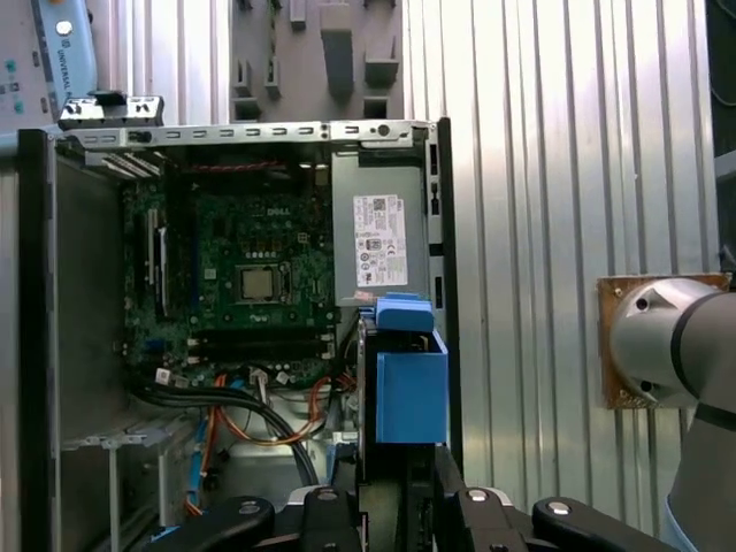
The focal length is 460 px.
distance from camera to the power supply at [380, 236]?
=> 15.3 in
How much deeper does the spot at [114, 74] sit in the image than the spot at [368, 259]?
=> 6.2 in
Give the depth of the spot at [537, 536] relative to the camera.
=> 4.1 in
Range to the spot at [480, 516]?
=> 4.0 in
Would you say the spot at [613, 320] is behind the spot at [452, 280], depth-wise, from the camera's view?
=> Yes
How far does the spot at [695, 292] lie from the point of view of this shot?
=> 19.0 in
